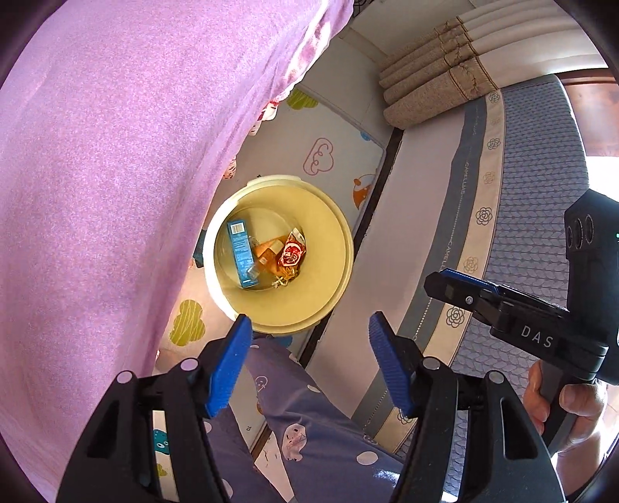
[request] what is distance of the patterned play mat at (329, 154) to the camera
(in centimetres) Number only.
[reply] 72.4
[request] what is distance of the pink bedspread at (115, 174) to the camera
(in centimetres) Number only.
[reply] 11.0
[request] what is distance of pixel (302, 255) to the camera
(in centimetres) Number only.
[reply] 66.6
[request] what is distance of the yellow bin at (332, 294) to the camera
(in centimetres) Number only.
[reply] 48.1
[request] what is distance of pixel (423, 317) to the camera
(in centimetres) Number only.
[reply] 40.6
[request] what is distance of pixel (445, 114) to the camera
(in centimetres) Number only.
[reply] 56.5
